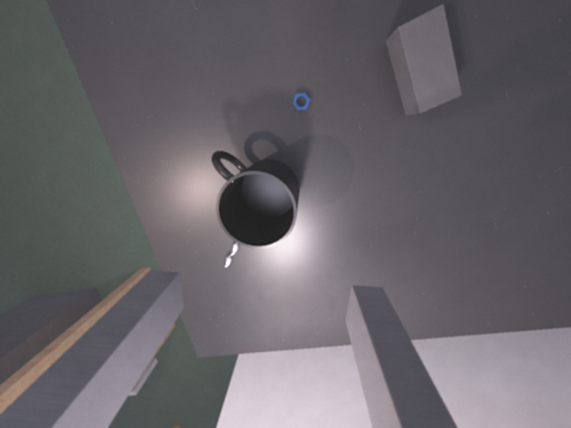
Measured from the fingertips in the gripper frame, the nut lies 12 mm to the right, 107 mm up and 237 mm forward.
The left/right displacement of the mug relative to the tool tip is 45 mm to the left.
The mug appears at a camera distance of 352 mm.
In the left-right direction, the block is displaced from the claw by 144 mm to the right.
